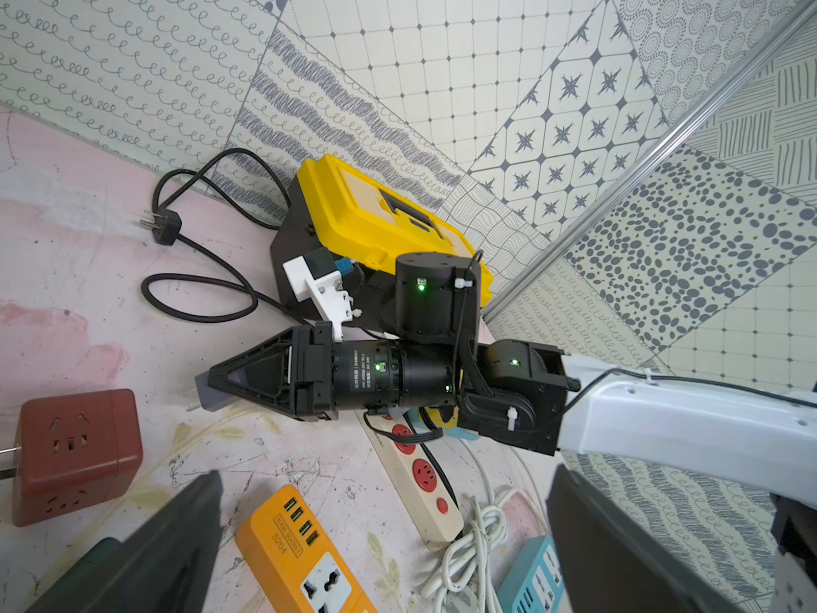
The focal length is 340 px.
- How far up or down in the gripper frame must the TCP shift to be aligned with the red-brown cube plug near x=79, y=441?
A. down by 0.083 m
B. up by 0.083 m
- A
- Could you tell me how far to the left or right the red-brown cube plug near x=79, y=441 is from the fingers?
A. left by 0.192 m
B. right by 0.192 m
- A
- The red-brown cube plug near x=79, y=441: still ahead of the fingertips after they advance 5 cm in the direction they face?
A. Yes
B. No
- A
